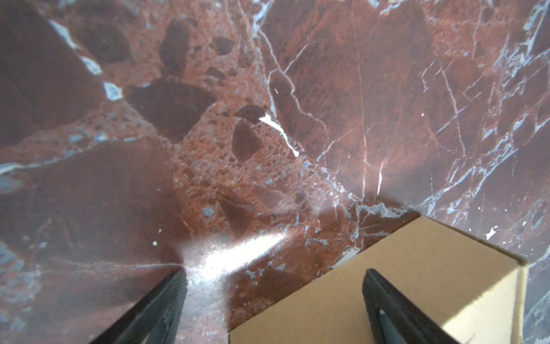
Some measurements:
Input: How far is the cardboard near [465, 281] laterally from where the fingertips are? Roughly is fine.
Output: Right: 9 centimetres
Input: What's the depth of the cardboard near [465, 281] in this frame? Roughly is fine.
Output: Roughly 9 centimetres
